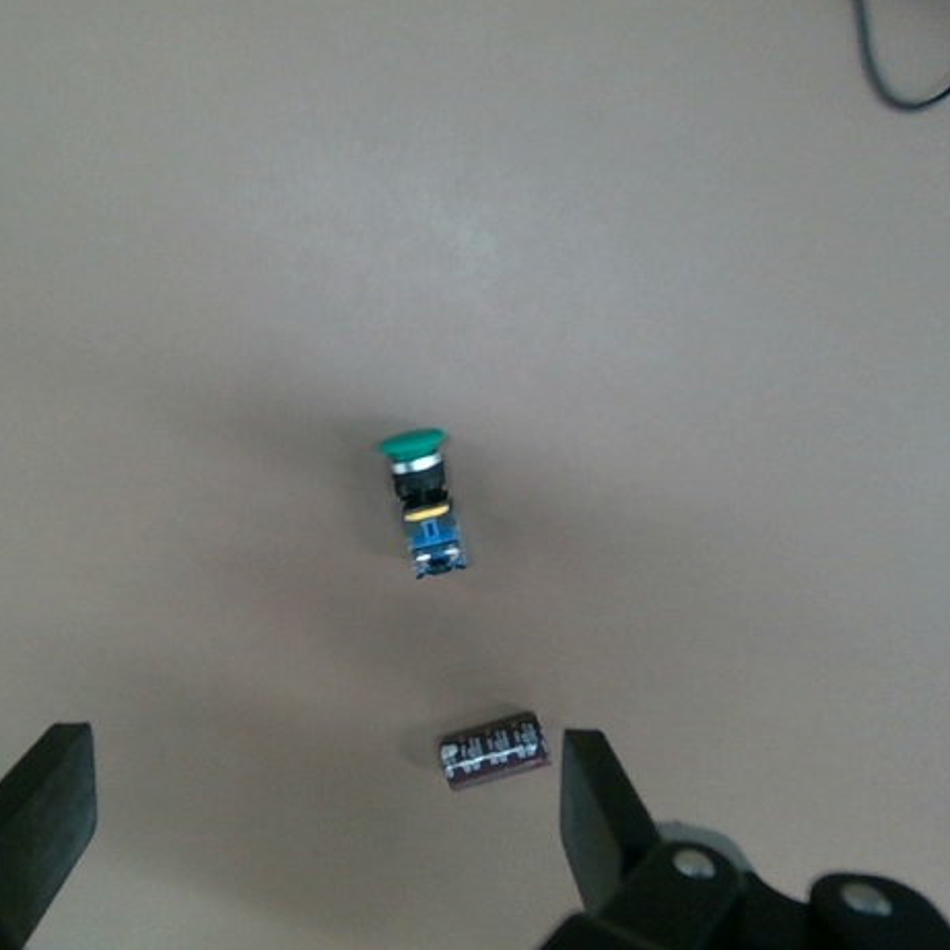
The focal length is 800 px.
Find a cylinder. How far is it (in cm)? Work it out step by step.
Location: (493, 753)
Edge pixels: (442, 765), (543, 736)
Apparent span = sqrt((543 - 442)^2 + (765 - 736)^2) = 105 px
Physical span: about 6.2 cm
Depth = focal length * physical span / apparent span = 800 * 6.2 / 105 = 47.2 cm
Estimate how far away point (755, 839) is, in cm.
49.1
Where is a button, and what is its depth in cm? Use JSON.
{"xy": [425, 501], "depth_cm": 44.1}
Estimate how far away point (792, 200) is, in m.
0.433
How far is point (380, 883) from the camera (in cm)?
51.1
